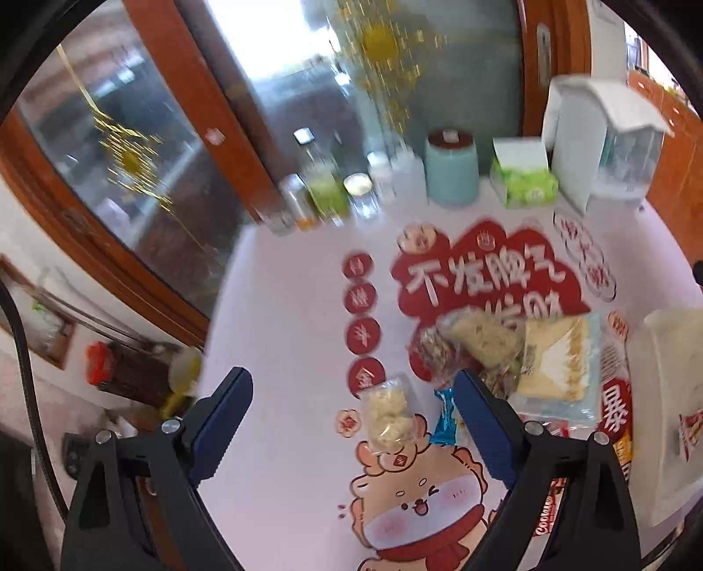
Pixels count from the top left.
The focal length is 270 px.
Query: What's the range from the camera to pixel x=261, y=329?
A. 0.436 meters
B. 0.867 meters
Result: A.
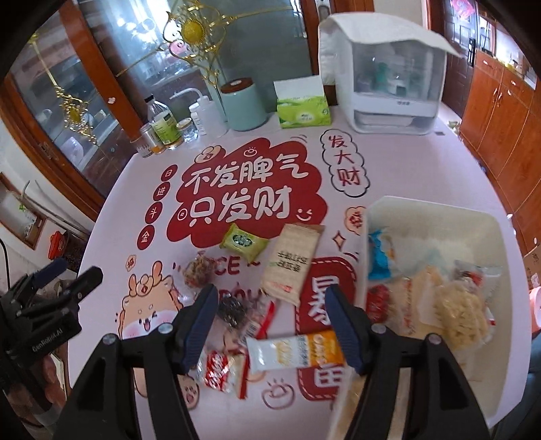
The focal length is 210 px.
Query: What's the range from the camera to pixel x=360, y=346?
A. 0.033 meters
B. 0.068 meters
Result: B.
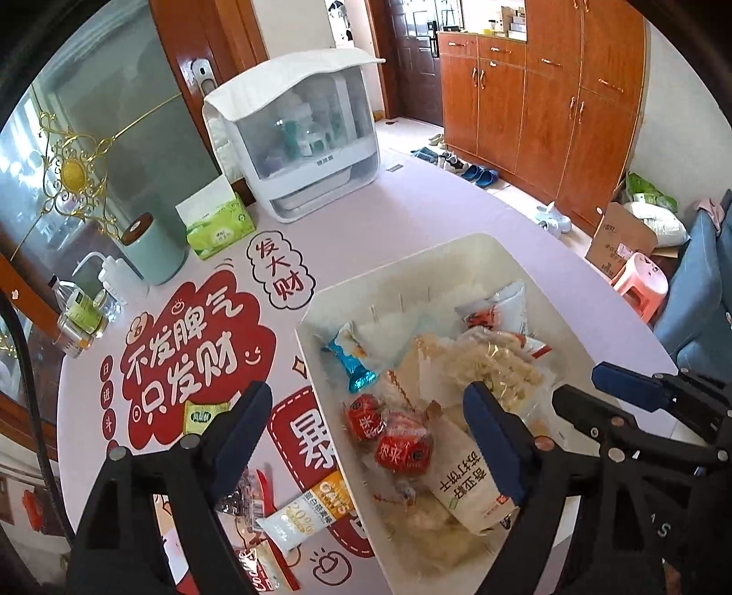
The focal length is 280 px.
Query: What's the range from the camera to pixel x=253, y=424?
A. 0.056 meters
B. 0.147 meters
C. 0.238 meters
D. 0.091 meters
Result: D.
